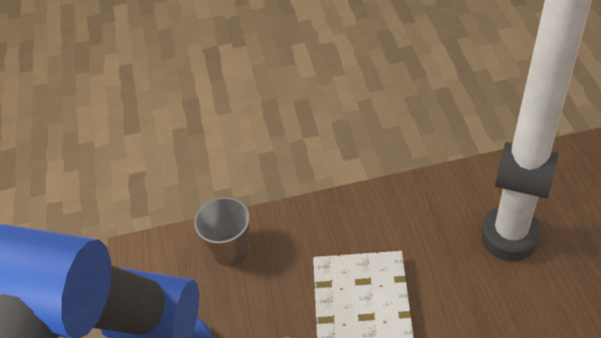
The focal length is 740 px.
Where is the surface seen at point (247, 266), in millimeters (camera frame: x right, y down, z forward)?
(-80, 149, 1130)

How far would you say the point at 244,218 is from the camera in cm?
111.2

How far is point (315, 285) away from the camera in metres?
1.08

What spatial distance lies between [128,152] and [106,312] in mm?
1577

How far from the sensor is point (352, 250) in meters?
1.13

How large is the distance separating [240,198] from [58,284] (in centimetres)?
151.1

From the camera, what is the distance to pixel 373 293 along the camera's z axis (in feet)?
3.48

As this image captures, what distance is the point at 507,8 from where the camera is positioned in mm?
2529

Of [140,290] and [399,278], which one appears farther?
[399,278]

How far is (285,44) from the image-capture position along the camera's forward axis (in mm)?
2510

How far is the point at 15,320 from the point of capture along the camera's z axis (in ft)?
2.00

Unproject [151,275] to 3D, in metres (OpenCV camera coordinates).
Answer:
(-0.185, 0.132, 0.919)

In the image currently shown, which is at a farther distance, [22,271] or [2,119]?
[2,119]

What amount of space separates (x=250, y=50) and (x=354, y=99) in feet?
1.40

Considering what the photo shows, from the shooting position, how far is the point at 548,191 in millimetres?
959

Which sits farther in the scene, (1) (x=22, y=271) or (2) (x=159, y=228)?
(2) (x=159, y=228)

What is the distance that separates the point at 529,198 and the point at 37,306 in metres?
0.66

